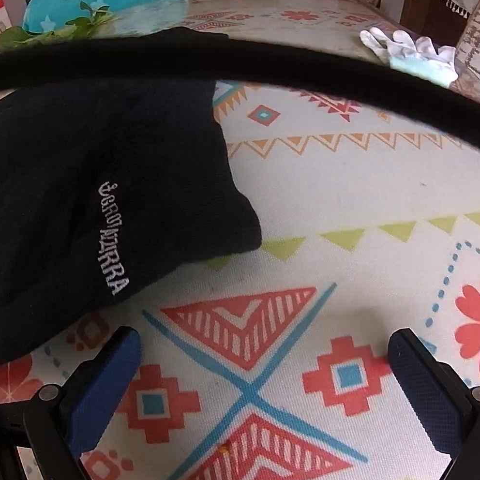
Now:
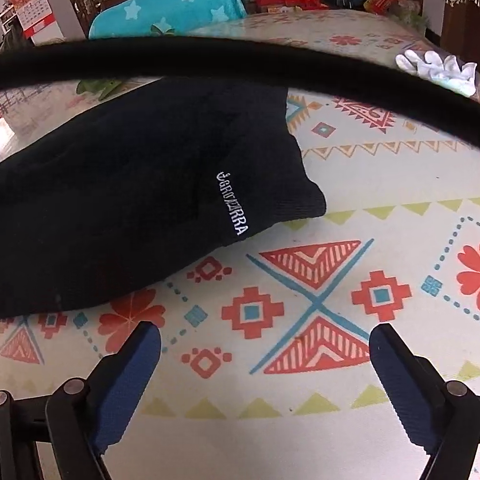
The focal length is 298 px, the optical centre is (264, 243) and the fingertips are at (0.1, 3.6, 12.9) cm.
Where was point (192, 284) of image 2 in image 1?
[74, 353]
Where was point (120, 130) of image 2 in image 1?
[7, 129]
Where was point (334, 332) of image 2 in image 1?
[277, 436]
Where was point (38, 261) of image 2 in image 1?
out of view
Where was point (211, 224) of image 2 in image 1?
[86, 268]
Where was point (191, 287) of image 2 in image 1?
[72, 357]
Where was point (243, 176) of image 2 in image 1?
[136, 188]
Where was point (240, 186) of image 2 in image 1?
[131, 204]
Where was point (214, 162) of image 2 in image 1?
[102, 167]
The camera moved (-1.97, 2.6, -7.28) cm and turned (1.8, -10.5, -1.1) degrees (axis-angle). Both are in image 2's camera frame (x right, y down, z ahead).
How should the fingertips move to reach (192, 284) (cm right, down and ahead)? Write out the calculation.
In image 1: (74, 353)
Lens distortion: too large to triangulate
Depth by eye ~ 19.6 cm
Right of the camera ~ -4.9 cm
Down from the camera ~ 2.8 cm
Offset = (right, down, depth) - fingertips = (-4.9, 2.8, 19.6) - (0.1, 3.6, 12.9) = (-5.0, -0.8, 6.7) cm
Would the fingertips close on that exact spot? no
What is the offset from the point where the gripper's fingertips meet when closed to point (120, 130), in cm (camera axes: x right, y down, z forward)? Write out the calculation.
In image 1: (7, 129)
Lens distortion: too large to triangulate
Depth by eye ~ 26.4 cm
Right of the camera ~ -14.8 cm
Down from the camera ~ -11.5 cm
Offset = (right, down, depth) - fingertips = (-14.8, -11.5, 26.4) - (0.1, 3.6, 12.9) = (-14.9, -15.1, 13.5) cm
Would the fingertips close on that exact spot? no
